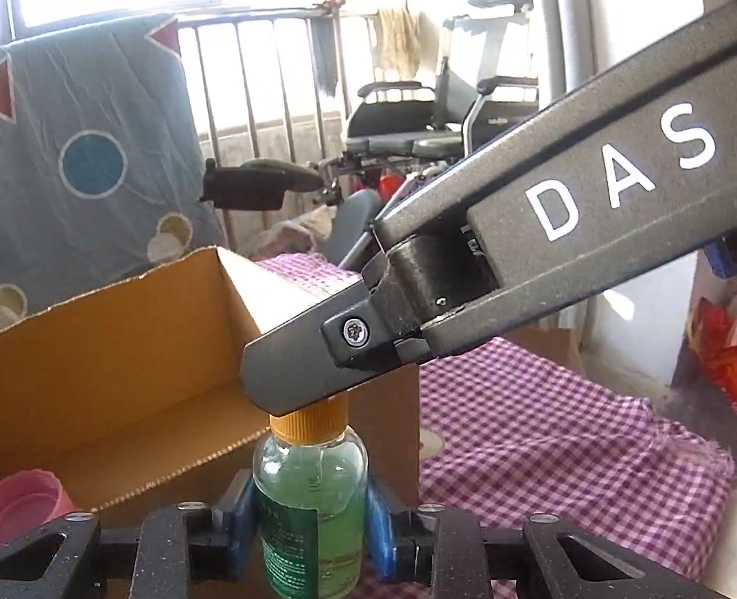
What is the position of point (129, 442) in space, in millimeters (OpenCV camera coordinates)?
(-165, 97, 322)

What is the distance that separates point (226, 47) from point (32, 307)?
1.018 meters

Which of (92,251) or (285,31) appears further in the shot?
(285,31)

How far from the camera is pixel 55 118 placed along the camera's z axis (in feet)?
3.945

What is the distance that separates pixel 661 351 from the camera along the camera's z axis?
1.045m

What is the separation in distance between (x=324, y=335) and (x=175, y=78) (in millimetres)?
1581

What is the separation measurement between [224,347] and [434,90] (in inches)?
59.87

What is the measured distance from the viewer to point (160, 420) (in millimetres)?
348

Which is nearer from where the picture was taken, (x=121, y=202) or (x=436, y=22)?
(x=121, y=202)

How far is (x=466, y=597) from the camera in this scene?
67 mm

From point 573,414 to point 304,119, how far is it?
65.19 inches

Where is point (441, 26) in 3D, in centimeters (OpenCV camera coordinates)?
(27.1, -95.2, 161.5)

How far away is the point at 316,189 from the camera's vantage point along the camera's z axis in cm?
131.8

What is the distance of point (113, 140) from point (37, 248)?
384 mm

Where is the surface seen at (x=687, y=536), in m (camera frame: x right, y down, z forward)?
(0.179, 0.121, 0.222)

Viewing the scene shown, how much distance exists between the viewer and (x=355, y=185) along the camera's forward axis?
5.230 ft

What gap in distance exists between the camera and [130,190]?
1.402m

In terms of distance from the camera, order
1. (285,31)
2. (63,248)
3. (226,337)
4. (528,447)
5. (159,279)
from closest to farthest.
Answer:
(528,447)
(159,279)
(226,337)
(63,248)
(285,31)

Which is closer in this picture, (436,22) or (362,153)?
(362,153)

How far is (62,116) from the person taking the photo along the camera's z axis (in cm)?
121.4

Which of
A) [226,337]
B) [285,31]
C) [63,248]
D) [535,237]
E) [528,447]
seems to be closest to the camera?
[535,237]

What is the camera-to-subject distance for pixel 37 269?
4.171 ft

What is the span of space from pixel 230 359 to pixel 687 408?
3.387 ft
